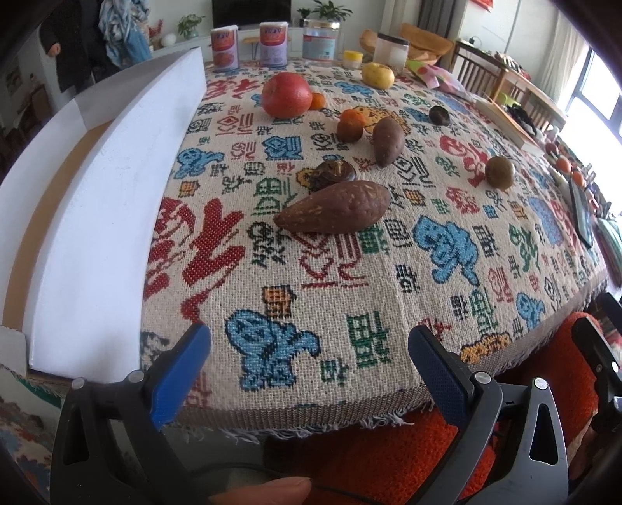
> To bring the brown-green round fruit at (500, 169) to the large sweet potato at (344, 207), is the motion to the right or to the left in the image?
left
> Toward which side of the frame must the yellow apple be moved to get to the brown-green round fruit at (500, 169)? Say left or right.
right
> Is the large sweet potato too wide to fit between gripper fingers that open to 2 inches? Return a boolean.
false
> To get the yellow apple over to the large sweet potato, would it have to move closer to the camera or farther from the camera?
closer
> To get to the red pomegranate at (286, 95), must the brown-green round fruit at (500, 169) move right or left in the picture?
left
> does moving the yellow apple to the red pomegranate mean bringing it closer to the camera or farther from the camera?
closer
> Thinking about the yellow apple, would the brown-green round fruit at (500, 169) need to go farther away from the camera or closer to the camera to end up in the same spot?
farther
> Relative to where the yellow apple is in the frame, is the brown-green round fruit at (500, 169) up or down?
down
